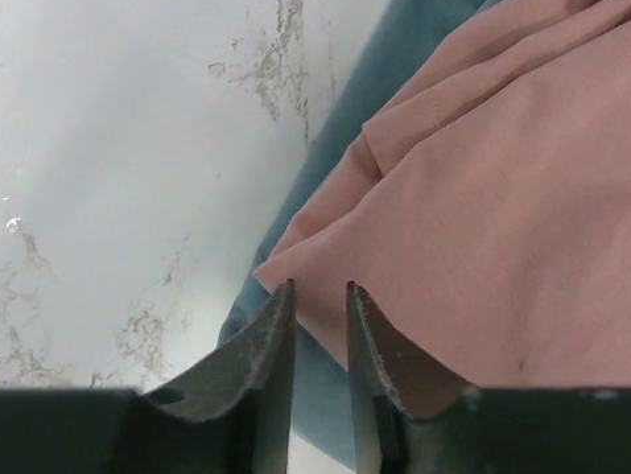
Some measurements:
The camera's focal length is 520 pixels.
Prompt: Determine how far the end effector tips are from the pink cloth at column 541, row 210. I need it in centimetres. Answer in a sentence.
Response: From the end effector fingertips to the pink cloth at column 541, row 210 it is 8.4 cm.

